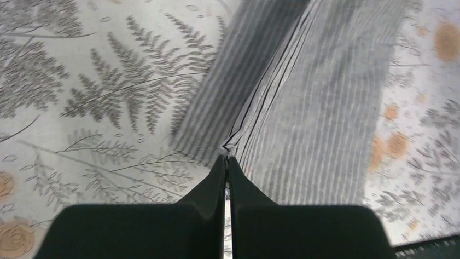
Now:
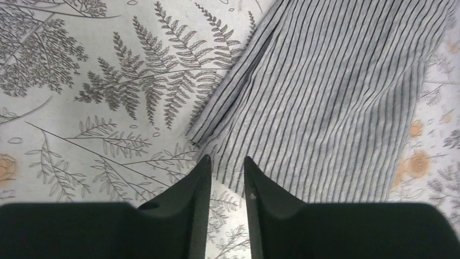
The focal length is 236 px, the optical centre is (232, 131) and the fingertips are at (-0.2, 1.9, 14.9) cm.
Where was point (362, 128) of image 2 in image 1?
[333, 111]
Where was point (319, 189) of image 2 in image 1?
[296, 173]
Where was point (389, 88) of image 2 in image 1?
[356, 71]
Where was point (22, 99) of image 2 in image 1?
[12, 120]
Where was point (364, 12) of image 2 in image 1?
[323, 0]
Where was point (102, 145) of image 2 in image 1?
[90, 155]
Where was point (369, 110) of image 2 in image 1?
[339, 94]
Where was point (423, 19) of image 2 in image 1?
[383, 3]
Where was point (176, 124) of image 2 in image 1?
[159, 129]
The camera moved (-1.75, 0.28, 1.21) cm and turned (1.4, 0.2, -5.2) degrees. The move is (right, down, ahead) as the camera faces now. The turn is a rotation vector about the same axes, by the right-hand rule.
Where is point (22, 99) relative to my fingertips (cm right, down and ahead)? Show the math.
Match in image 1: (12, 120)
Lens distortion: small
Without the rotation = (12, 120) rotated by (-1.4, -0.2, 5.2) degrees = (13, 106)
Shift in x = 13 − 22 = -9 px, too small to triangulate
Depth by eye ≈ 14.9 cm
Right of the camera ≈ -13.4 cm
Down from the camera ≈ -2.1 cm
Offset = (right, down, depth) − fingertips = (-13.4, -2.1, 14.9) − (-0.2, 1.9, 14.9) = (-13.2, -4.0, 0.0) cm
Would the fingertips close on that exact spot? no
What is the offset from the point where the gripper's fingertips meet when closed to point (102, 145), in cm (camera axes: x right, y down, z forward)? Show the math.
Match in image 1: (90, 155)
Lens distortion: small
Without the rotation = (90, 155) rotated by (-1.4, -0.2, 5.2) degrees = (87, 148)
Shift in x = 87 − 102 = -15 px
Pixels from centre = 87 − 232 = -145 px
Depth = (focal length × move right − pixels from centre × move ahead) ÷ shift = (236 × (-1.75) − (-145) × 1.21) ÷ (-15) = (-413 − (-175.45)) ÷ (-15) = -237.55 ÷ (-15) = 15.8 cm
Right of the camera ≈ -8.8 cm
Down from the camera ≈ 1.0 cm
Offset = (right, down, depth) − fingertips = (-8.8, 1.0, 15.8) − (-0.2, 1.9, 14.9) = (-8.6, -0.9, 0.9) cm
Would the fingertips close on that exact spot? no
